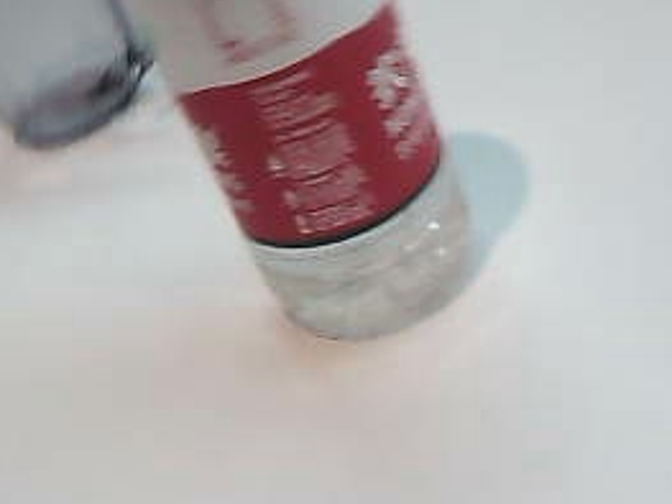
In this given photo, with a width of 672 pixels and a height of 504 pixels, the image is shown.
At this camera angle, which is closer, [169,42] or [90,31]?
[169,42]

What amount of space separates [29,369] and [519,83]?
19.5cm

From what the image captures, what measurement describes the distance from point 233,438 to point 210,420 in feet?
0.041

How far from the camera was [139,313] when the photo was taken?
0.391 m

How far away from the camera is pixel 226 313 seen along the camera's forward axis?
373 millimetres

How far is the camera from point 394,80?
29.0cm

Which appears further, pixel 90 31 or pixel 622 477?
pixel 90 31

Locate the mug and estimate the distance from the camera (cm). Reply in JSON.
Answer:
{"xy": [16, 16], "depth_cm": 46.0}

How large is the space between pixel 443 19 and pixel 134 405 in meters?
0.206

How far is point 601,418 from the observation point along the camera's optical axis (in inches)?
11.28

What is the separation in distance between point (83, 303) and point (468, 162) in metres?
0.143

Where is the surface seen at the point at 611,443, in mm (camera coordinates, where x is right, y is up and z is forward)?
(64, -45, 280)

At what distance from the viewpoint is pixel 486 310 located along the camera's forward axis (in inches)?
12.97

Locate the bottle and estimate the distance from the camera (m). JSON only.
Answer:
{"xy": [297, 80], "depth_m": 0.273}

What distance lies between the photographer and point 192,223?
0.422 meters

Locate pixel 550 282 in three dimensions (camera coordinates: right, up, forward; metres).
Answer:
(0.059, -0.009, 0.329)

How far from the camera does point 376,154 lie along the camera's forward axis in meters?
0.294

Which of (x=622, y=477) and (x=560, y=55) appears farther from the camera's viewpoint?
(x=560, y=55)

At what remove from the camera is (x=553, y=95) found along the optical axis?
0.396 metres
